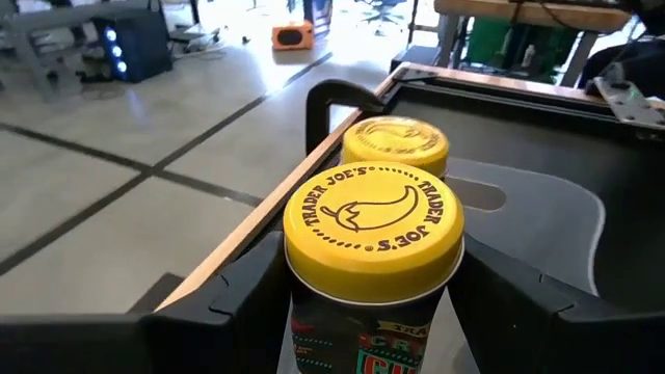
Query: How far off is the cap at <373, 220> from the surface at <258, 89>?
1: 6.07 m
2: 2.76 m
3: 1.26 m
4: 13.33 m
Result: 2
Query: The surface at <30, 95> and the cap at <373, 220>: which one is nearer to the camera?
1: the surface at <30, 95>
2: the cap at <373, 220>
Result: 2
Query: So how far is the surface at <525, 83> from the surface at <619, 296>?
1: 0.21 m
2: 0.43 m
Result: 2
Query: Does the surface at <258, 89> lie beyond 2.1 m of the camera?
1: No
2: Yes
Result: 2
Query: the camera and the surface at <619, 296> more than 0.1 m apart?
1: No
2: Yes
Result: 2
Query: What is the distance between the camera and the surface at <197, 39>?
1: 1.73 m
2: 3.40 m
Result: 2
